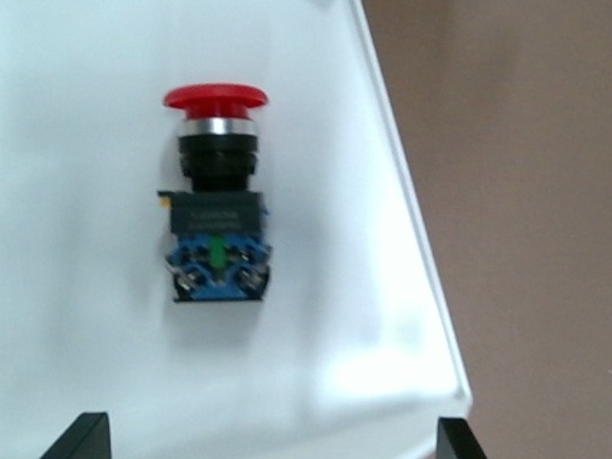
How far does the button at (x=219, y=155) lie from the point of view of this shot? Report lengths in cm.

Somewhere near 20.6cm.

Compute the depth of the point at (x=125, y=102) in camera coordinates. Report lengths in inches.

It's about 9.3in away.

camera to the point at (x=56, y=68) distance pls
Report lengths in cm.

Roughly 23.7cm.

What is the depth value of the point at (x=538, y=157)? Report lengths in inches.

Around 14.4in.

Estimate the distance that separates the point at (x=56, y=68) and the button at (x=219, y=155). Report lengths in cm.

Around 9.0cm.

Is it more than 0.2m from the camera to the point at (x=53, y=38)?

yes

